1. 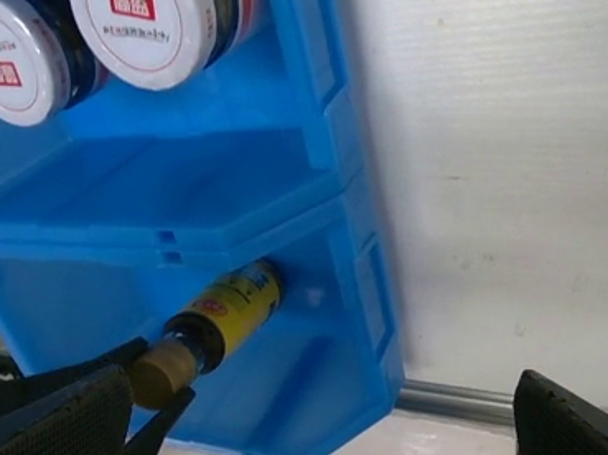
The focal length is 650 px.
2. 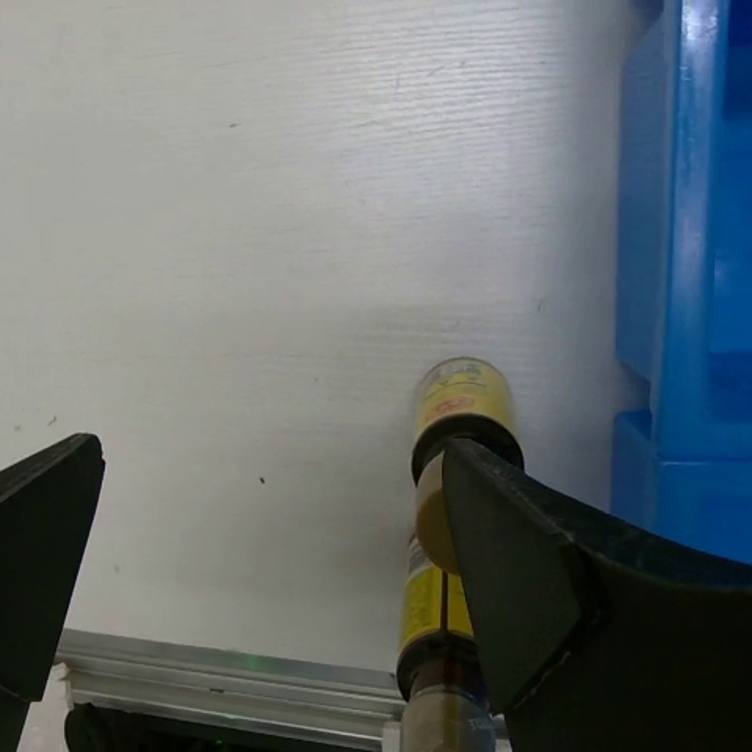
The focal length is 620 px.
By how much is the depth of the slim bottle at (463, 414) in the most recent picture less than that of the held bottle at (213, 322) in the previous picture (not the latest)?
143 mm.
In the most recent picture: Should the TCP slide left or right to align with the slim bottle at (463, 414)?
Right.
